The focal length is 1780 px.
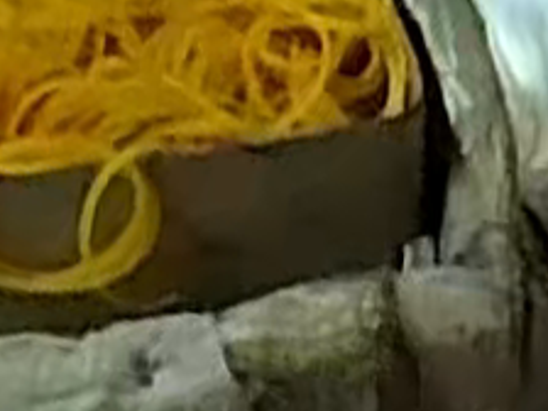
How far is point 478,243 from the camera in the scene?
41.4cm

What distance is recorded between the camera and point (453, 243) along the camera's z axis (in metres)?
0.420

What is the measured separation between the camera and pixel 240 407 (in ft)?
1.331

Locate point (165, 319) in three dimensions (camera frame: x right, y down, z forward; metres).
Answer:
(-0.025, 0.026, 0.404)

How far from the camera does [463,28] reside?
464 mm

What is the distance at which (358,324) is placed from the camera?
0.397 m

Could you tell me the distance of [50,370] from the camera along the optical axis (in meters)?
0.408

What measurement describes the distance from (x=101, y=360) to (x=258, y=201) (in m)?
0.052

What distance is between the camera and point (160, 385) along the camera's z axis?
40.6 centimetres

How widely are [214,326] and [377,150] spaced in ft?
0.182

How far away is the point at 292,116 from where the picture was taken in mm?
414

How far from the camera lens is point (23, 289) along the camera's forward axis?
0.411 metres

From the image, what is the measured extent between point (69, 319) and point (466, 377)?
0.093 meters

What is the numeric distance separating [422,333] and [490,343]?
0.017 meters

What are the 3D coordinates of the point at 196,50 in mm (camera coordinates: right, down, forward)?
(-18, -37, 423)

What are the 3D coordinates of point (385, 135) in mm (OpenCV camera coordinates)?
(26, -16, 410)
